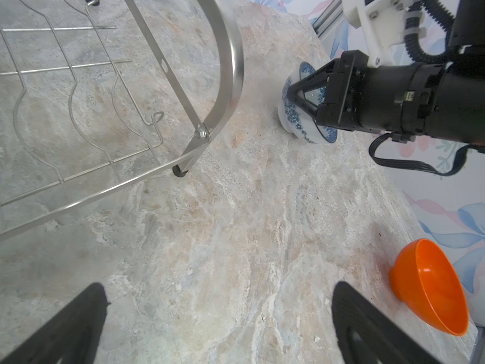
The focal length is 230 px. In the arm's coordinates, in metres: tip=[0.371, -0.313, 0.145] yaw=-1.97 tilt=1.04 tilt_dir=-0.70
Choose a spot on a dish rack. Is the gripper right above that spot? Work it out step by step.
Dish rack: at (0, 223)
Spot straight below the gripper: (144, 298)
Gap right in the picture ~ -0.113 m
Gap up in the picture ~ 0.046 m
Picture right, in the arm's axes = (cos(yaw), sin(yaw)) = (cos(-1.97), sin(-1.97)) = (-0.389, -0.921)
Picture up, in the arm's axes = (-sin(yaw), cos(yaw)) = (0.921, -0.389)
Move = gap right * picture right + gap up * picture up = -0.113 * (-0.389, -0.921) + 0.046 * (0.921, -0.389) = (0.086, 0.086) m
Goal = tip + move = (0.371, -0.313) + (0.086, 0.086) = (0.457, -0.227) m
Length of the move = sqrt(0.086**2 + 0.086**2) = 0.122 m
Lined up (within 0.02 m)? 0.122 >= 0.02, so no
